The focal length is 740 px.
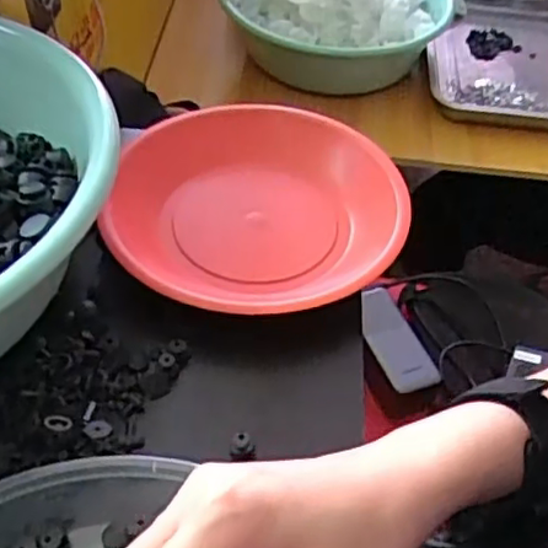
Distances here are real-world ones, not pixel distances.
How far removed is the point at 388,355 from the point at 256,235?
28.3 centimetres

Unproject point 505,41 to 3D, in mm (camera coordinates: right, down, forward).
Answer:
(357, -359, 1123)

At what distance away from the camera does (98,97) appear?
423 mm

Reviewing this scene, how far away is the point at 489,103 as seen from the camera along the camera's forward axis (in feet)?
3.25

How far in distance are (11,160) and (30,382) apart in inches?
5.00

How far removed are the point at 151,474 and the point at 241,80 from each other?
2.745 ft

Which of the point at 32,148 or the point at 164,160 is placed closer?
the point at 32,148

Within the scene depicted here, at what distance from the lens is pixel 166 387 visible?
1.337 feet

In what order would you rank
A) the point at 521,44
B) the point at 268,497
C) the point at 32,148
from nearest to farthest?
the point at 268,497 → the point at 32,148 → the point at 521,44

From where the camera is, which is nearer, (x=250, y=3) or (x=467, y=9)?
(x=250, y=3)

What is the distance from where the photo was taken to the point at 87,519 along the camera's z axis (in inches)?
13.82

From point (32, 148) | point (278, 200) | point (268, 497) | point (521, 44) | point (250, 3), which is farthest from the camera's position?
point (521, 44)

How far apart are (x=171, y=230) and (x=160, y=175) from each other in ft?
0.18

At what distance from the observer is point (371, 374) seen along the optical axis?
70.4 centimetres

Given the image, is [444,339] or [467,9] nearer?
[444,339]

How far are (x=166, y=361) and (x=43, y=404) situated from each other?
0.07 meters

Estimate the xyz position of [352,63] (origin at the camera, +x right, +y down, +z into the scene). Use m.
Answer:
(0.099, -0.268, 0.938)

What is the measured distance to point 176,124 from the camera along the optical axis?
0.53 m

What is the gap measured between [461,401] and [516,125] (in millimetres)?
724

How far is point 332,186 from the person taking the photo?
0.51m

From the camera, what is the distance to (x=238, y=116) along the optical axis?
0.54 m

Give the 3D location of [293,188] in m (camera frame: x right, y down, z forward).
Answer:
(0.014, -0.060, 0.520)

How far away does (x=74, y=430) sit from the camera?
1.254 feet
